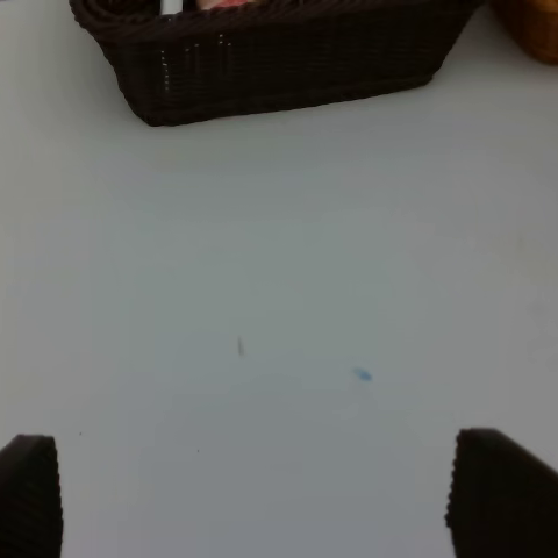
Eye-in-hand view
How far does the hand have to reach forward to get level with the dark basket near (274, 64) in m? 0.415
What left-right shift would put the TCP in line with the dark basket in m? Count right as positive. +0.027
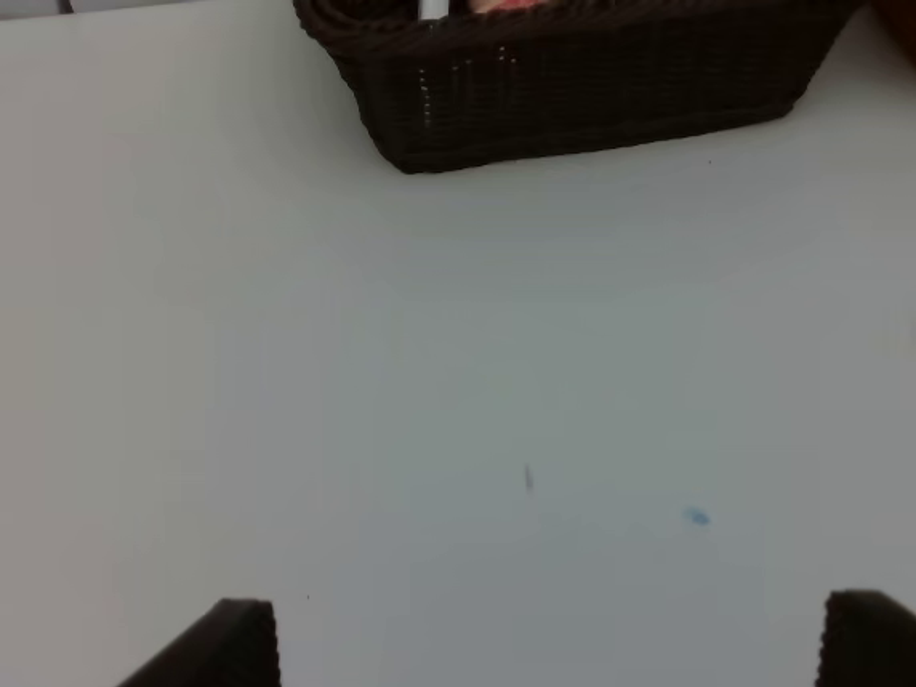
How far does the hand have to reach forward to get level with the dark basket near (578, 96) in m? 0.421
What left-right shift would put the TCP in line with the dark basket in m? Use signs: + is right. +0.029
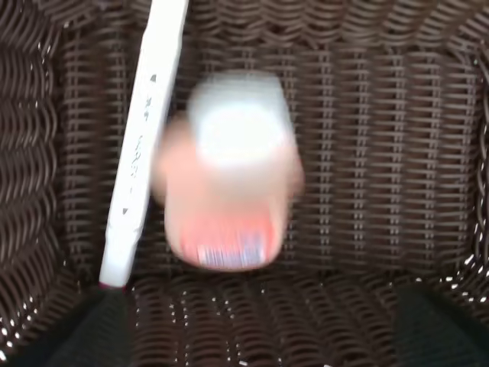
How far does the hand have to reach forward to get level with the marker near (144, 145) in m? 0.112
What left-right shift would put the TCP in line with the marker near (144, 145) in m? Positive means right. -0.053
